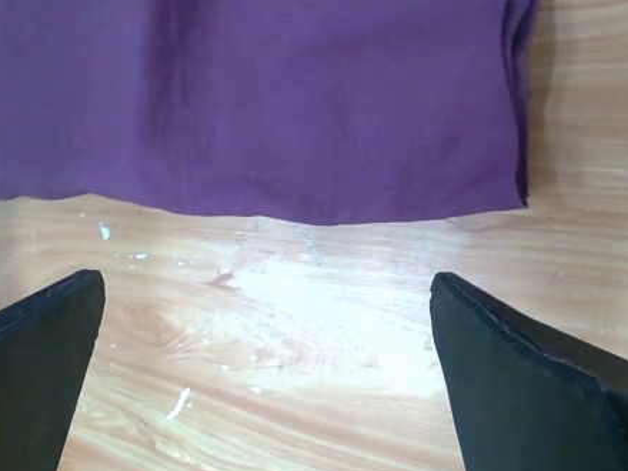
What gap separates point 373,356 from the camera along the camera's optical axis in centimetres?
30.5

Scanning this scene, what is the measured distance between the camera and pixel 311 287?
320 mm

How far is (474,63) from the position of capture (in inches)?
9.86

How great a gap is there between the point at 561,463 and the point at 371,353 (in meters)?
0.223

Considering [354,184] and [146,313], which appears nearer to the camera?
[354,184]

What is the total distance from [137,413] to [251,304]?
5.67 inches

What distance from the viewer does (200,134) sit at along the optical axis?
316 mm

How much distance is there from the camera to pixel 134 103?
0.315 m

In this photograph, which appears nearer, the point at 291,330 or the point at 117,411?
the point at 291,330

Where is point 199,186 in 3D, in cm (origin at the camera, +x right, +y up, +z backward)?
(-6.6, 2.8, -31.6)

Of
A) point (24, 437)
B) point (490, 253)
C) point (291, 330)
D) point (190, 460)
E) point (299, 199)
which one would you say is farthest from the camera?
point (190, 460)

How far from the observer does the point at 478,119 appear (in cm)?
25.2

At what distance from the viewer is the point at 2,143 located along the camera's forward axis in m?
0.384

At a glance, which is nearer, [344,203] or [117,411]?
[344,203]

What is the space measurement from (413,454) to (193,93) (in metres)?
0.233

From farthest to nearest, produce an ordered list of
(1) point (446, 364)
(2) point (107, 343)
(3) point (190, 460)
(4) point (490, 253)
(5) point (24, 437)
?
(2) point (107, 343)
(3) point (190, 460)
(4) point (490, 253)
(1) point (446, 364)
(5) point (24, 437)

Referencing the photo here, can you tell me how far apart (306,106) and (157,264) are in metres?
0.163

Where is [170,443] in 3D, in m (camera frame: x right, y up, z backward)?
(-0.102, -0.147, -0.394)

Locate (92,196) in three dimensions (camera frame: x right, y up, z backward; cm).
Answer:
(-16.8, 3.0, -41.1)

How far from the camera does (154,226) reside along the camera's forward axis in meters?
0.380

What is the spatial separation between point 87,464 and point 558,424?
0.453 m

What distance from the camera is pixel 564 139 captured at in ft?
0.805

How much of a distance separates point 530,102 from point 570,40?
0.097ft
